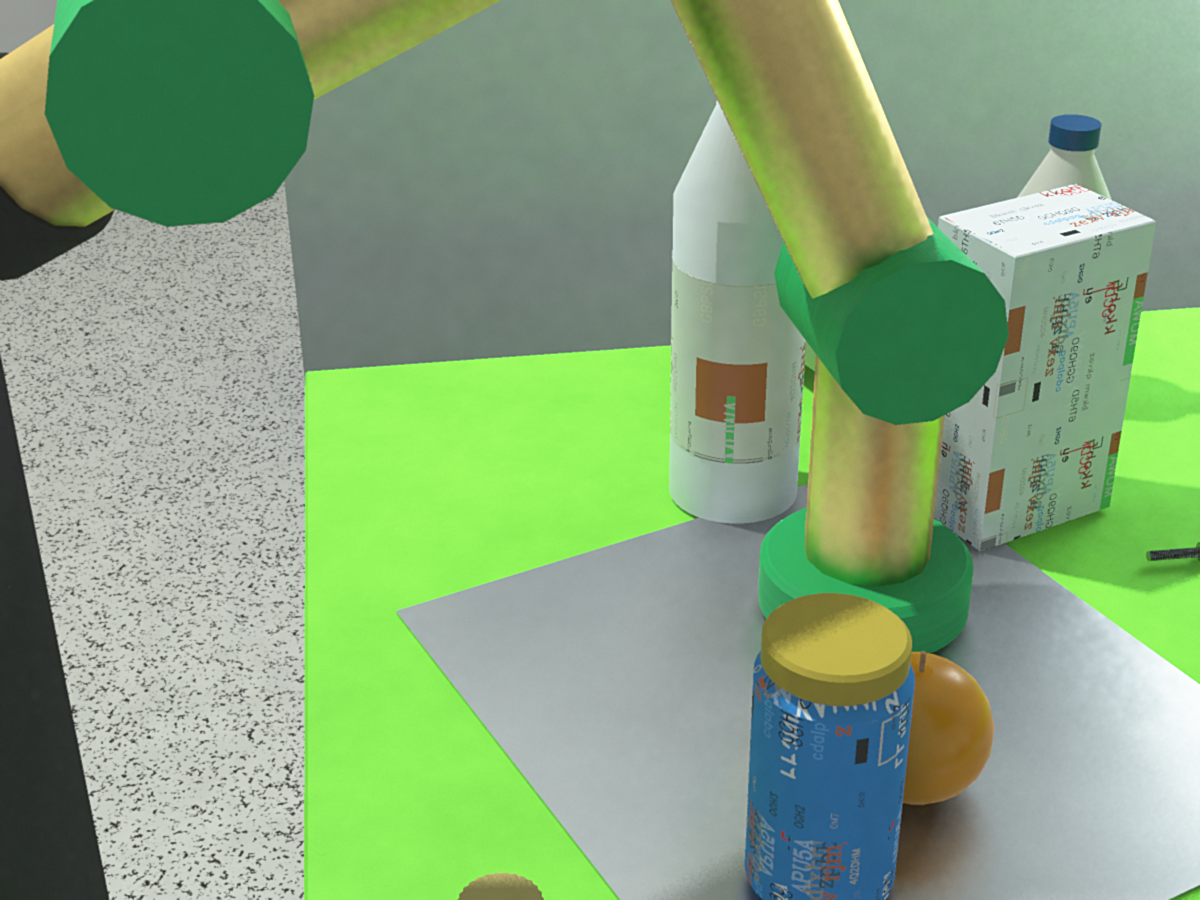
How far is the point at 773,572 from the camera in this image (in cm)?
90.4

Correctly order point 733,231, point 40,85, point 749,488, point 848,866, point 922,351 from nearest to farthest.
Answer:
1. point 40,85
2. point 848,866
3. point 922,351
4. point 733,231
5. point 749,488

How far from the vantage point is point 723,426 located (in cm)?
97.6

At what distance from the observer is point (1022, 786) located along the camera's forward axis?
0.809 metres

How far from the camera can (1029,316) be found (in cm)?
91.4

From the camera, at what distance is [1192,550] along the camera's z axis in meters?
0.968

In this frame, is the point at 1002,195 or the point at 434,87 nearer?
the point at 434,87

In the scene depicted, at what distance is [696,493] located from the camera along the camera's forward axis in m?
1.007

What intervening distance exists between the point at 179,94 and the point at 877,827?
0.393 metres

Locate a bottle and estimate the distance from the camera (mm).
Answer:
(730, 344), 950 mm

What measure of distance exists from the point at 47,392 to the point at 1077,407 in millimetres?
2234

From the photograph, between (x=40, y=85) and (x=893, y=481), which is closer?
(x=40, y=85)

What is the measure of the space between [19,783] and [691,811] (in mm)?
521

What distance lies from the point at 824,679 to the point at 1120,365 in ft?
1.260

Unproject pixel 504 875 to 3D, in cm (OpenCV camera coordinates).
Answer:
(-4.0, 17.7, 72.5)

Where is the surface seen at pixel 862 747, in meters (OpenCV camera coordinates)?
(0.103, 0.116, 0.683)

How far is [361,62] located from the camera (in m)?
0.621

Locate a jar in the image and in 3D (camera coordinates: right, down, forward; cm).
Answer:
(828, 749), at (8.9, 11.7, 68.2)

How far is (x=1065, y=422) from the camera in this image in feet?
3.168
